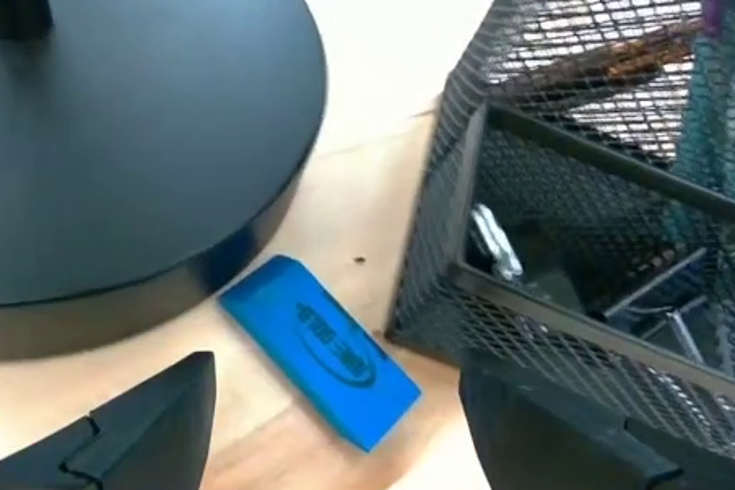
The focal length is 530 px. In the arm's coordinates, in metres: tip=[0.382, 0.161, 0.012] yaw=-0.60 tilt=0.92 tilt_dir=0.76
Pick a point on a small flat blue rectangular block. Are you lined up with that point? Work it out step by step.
Small flat blue rectangular block: at (319, 347)
Going straight down, the gripper lands at: (332, 389)
Gap right in the picture ≈ -0.003 m
Gap up in the picture ≈ 0.009 m
Picture right, in the arm's axes = (cos(yaw), sin(yaw)) = (cos(-0.60), sin(-0.60)) = (0.825, -0.565)
Picture up, in the arm's axes = (-sin(yaw), cos(yaw)) = (0.565, 0.825)
Move = gap right × picture right + gap up × picture up = -0.003 × (0.825, -0.565) + 0.009 × (0.565, 0.825) = (0.003, 0.009) m
Target = tip + move = (0.382, 0.161) + (0.003, 0.009) = (0.385, 0.170) m
Distance to move = √(0.003² + 0.009²) = 0.009 m
Lined up (within 0.02 m)? 0.009 < 0.02, so yes
